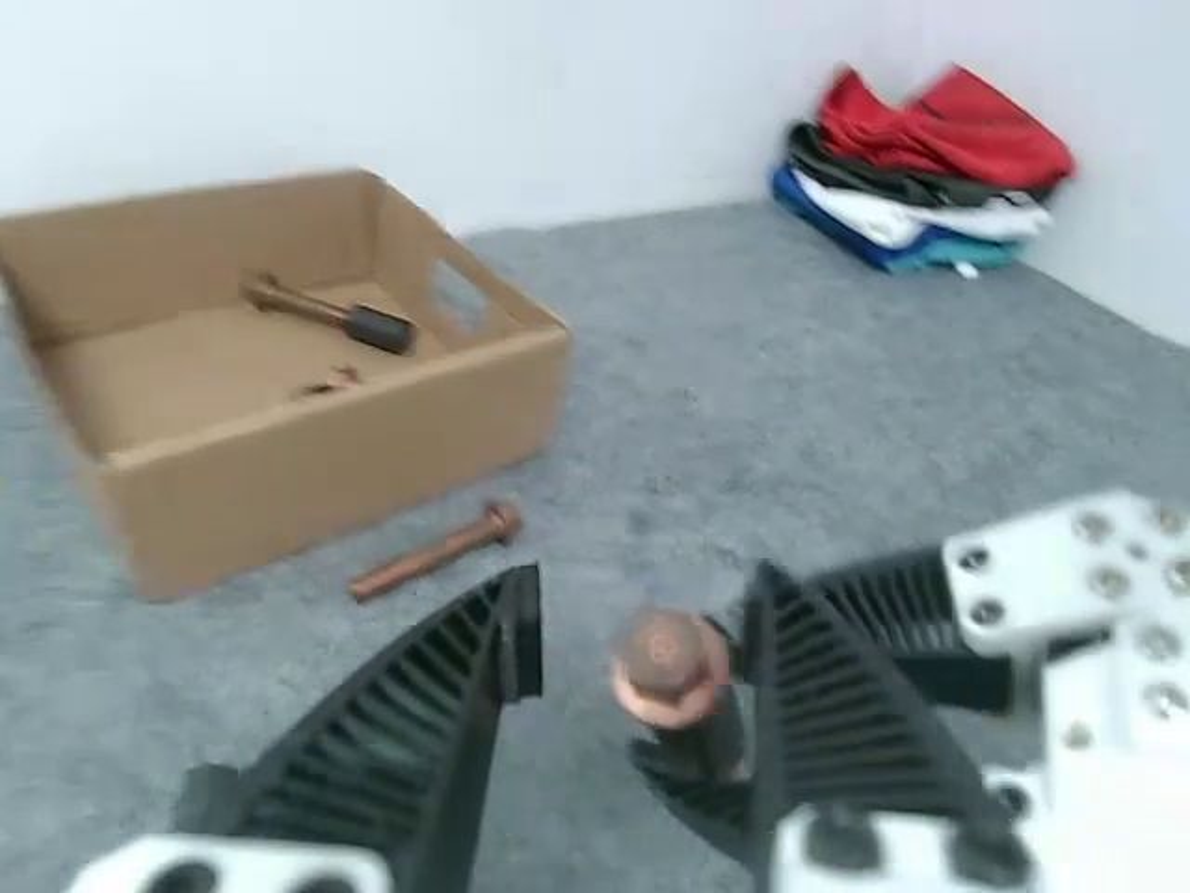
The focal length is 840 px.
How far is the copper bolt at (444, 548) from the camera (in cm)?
33.0
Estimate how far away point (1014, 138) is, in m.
0.637
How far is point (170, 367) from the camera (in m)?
0.404
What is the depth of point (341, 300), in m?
0.472
